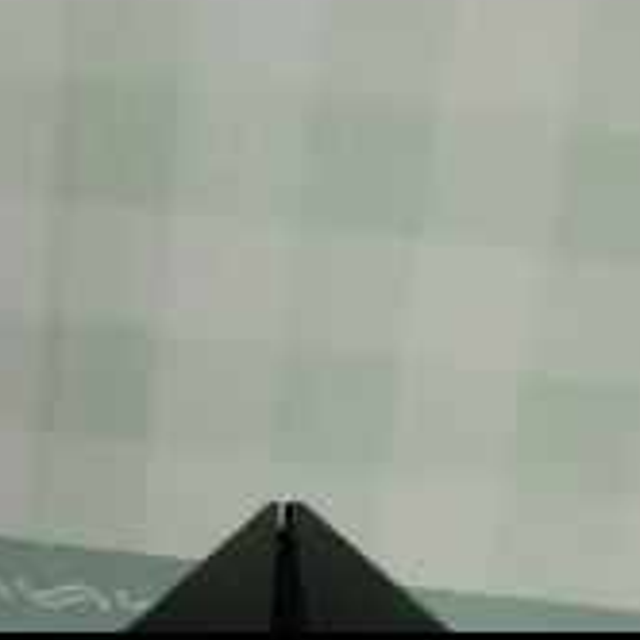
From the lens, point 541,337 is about 0.31 m away.
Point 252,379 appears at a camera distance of 0.31 m.
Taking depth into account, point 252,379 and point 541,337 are 0.10 m apart.
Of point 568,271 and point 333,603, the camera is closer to point 333,603.
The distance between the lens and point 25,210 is 0.30 m.
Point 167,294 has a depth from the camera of 0.30 m.
